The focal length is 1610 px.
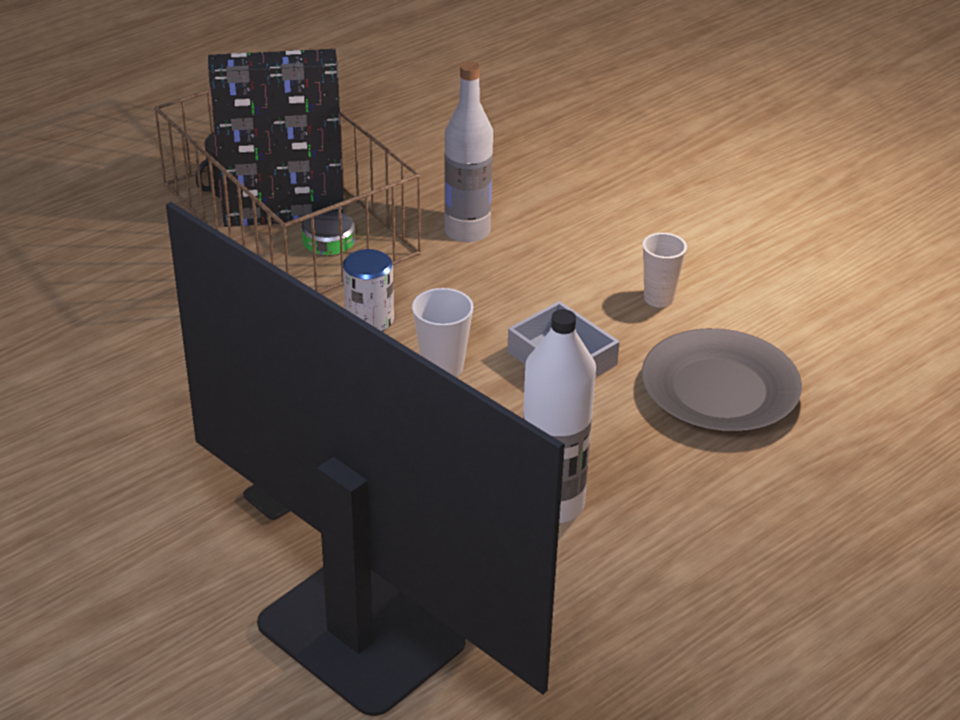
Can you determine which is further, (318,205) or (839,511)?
(318,205)

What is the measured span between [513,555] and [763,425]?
71.1 cm

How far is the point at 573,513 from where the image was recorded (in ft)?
6.964

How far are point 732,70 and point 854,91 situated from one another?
232 millimetres

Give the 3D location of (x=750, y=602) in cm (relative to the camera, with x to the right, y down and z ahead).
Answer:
(33.9, 30.4, 202.1)

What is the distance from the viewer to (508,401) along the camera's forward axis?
2.312 meters

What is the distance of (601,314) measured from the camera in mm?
2474

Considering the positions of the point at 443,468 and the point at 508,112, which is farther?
the point at 508,112

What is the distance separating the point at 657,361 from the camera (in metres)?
2.362

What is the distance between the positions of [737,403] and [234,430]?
0.761 meters

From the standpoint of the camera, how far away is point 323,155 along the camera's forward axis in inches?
101.39

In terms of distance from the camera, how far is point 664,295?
2474 millimetres

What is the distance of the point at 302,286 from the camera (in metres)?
1.690

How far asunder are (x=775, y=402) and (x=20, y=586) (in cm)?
106.3

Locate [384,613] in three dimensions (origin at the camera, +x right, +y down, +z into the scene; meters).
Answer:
(-0.118, 0.312, 1.982)

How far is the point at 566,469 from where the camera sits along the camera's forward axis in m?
2.063

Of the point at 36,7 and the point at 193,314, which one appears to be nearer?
the point at 193,314

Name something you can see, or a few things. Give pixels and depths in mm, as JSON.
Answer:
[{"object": "can", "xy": [328, 233], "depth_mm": 2568}, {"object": "bottle", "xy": [468, 163], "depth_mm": 2521}]
